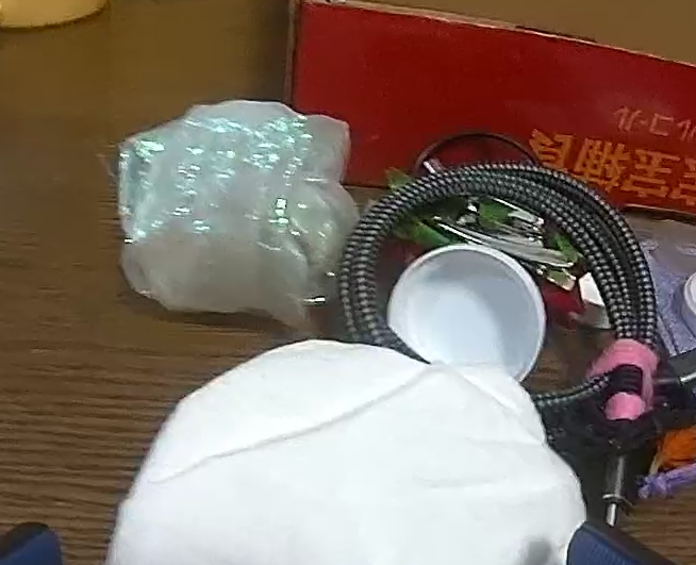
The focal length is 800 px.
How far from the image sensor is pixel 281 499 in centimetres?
15.8

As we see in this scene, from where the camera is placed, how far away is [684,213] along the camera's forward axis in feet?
1.007

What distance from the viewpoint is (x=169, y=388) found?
0.206m

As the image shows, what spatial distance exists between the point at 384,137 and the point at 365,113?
0.039ft

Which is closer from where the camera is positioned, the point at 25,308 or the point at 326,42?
the point at 25,308

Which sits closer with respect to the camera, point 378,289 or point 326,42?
point 378,289

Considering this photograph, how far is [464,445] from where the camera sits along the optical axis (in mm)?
173

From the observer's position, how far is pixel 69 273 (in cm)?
24.1

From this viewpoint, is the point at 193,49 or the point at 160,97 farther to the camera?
the point at 193,49

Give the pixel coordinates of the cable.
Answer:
[619,251]

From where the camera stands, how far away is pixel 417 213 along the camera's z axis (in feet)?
0.739

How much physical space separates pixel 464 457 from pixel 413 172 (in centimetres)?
13.2

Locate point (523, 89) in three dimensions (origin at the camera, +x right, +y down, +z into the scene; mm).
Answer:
(62, -68, 272)

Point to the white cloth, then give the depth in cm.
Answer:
[332,528], 15.6 cm

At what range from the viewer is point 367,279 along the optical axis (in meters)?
0.209

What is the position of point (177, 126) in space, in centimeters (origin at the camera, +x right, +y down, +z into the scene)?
(-4.6, -4.2, 20.8)

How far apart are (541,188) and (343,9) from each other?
3.50 inches

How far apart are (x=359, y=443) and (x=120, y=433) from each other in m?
0.064

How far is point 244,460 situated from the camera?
163 mm
